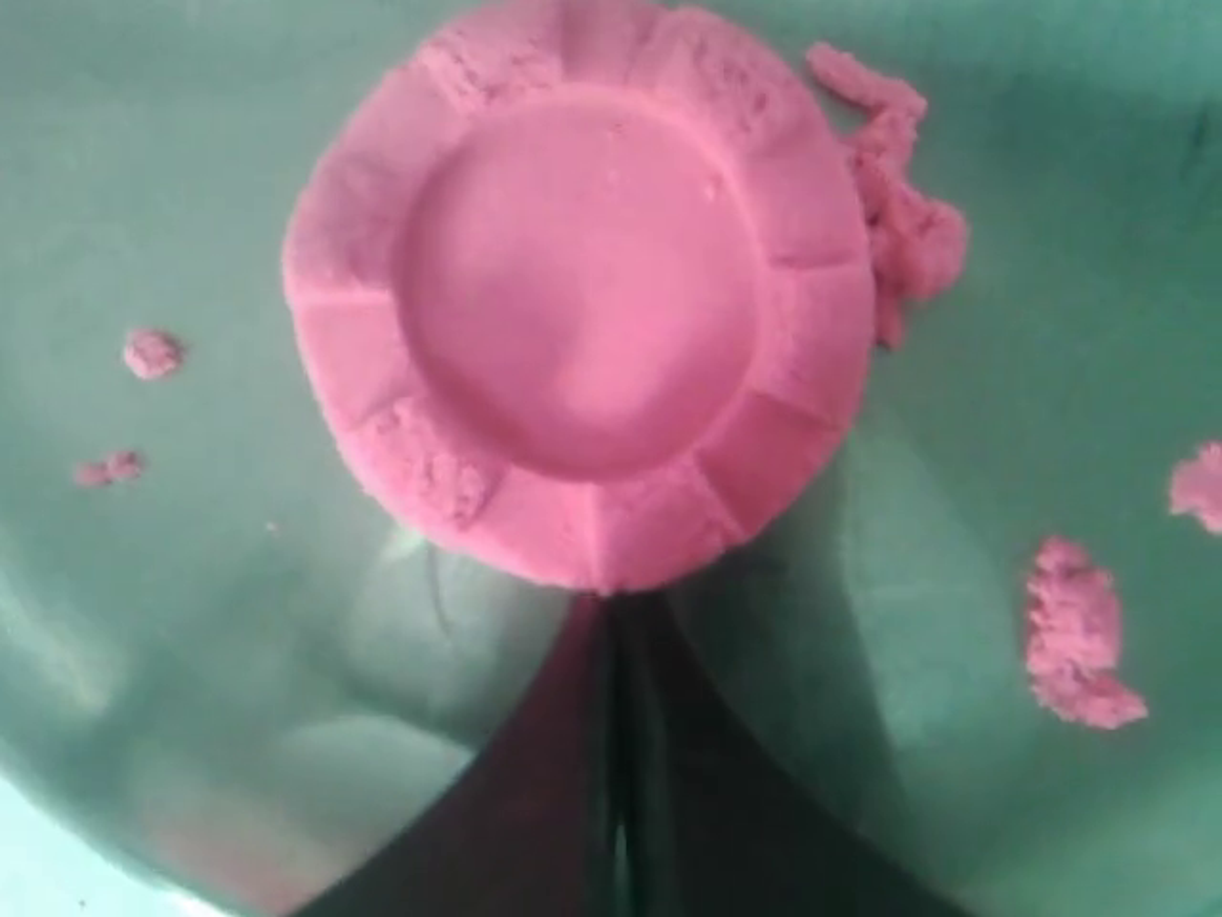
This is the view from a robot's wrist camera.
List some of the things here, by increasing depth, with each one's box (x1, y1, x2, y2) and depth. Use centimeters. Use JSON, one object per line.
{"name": "pink sand disc", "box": [284, 0, 874, 592], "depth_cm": 11.0}
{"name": "pink sand clump", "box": [808, 44, 970, 348], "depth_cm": 12.1}
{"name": "pink sand clump", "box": [1027, 537, 1148, 730], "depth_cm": 12.1}
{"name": "pink sand clump", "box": [122, 329, 183, 380], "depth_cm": 13.1}
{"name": "pink sand clump", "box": [74, 449, 145, 487], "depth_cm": 13.1}

